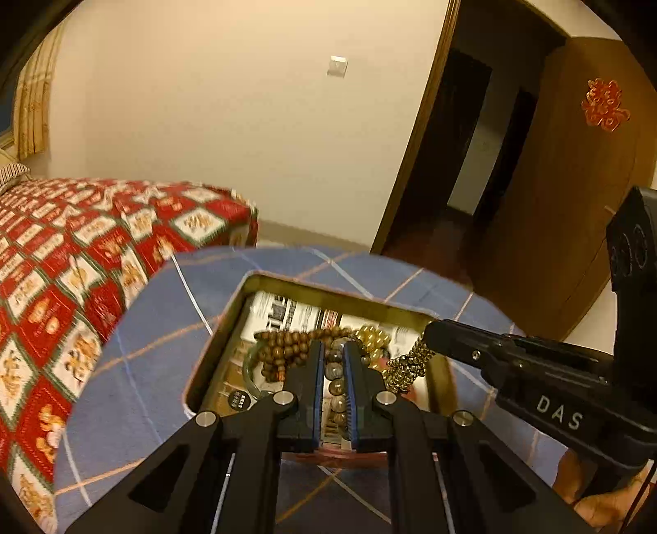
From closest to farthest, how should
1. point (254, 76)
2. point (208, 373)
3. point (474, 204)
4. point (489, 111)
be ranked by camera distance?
point (208, 373) → point (254, 76) → point (489, 111) → point (474, 204)

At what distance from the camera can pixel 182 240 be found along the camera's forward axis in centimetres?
32.6

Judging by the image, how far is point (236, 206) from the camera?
0.472m

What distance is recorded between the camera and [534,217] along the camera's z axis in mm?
1050

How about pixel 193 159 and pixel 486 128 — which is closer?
pixel 193 159

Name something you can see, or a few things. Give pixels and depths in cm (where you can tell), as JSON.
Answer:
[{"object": "blue checked tabletop", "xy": [156, 321], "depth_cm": 20.0}, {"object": "grey-brown bead bracelet", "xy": [336, 379]}, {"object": "open tin", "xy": [214, 353], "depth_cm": 17.8}, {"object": "gold chain bracelet", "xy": [406, 365]}, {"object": "brown wooden bead strand", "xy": [287, 347]}]

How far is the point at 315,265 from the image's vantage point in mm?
330

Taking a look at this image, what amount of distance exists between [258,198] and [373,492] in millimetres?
1439

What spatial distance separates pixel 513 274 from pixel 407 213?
1.486m

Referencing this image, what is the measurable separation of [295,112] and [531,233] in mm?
1420

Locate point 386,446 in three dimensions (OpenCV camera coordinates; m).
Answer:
(0.016, 0.047, 0.060)

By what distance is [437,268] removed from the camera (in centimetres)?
172.1

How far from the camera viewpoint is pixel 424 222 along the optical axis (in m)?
2.440

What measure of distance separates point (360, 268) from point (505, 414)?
273mm

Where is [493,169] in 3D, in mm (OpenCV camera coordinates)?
(2025, -1413, 2431)

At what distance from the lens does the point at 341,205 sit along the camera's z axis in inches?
53.07

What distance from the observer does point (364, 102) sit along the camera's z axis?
0.989 metres

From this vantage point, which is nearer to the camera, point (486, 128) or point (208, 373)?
point (208, 373)
